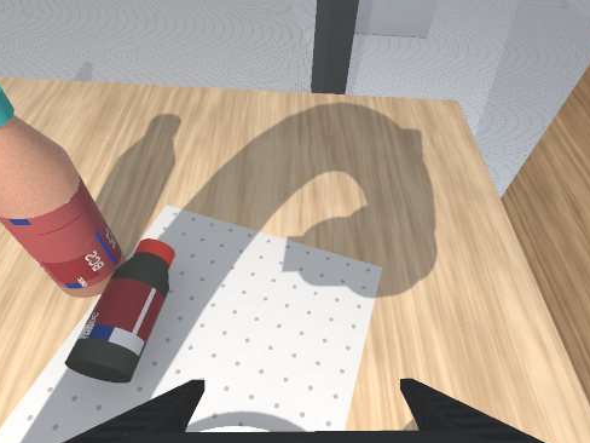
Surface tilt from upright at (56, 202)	0°
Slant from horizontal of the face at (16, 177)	66°
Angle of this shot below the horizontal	50°
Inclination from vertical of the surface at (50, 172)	24°
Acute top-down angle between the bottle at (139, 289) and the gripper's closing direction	81°
